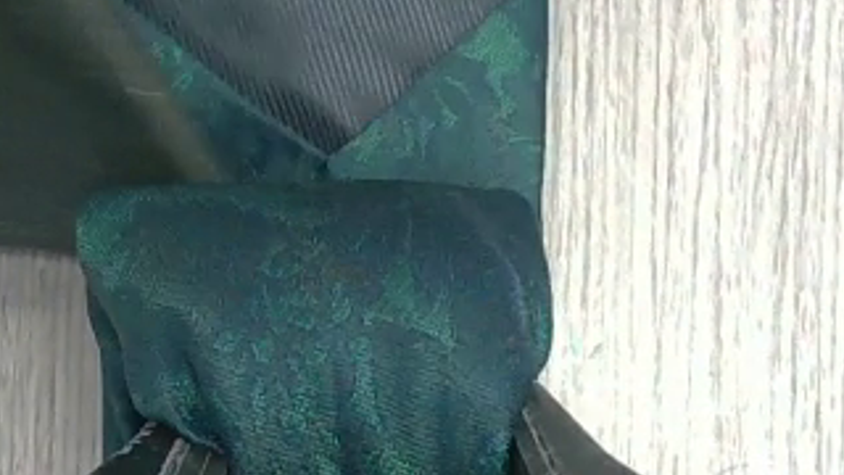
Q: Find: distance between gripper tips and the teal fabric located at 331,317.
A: About 30mm
